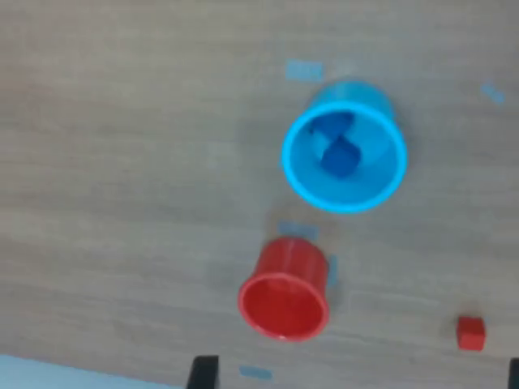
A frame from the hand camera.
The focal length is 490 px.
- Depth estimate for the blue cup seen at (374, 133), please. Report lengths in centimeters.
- about 45.4 centimeters
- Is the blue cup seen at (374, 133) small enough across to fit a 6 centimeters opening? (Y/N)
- N
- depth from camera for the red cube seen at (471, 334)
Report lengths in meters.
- about 0.533 meters
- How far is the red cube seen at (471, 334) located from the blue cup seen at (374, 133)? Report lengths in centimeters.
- about 25.1 centimeters
